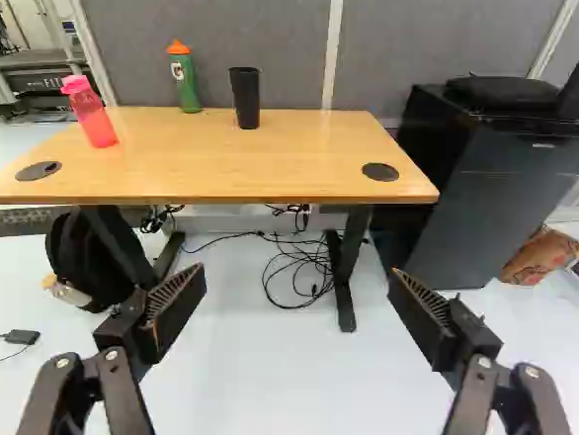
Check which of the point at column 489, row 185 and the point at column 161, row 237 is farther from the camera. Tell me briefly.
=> The point at column 161, row 237, by depth.
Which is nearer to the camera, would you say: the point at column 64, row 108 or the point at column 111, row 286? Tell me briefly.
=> The point at column 111, row 286, I think.
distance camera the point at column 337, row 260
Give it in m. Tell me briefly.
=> About 1.154 m from the camera.
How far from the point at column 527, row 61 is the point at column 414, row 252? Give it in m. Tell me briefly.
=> approx 0.874 m
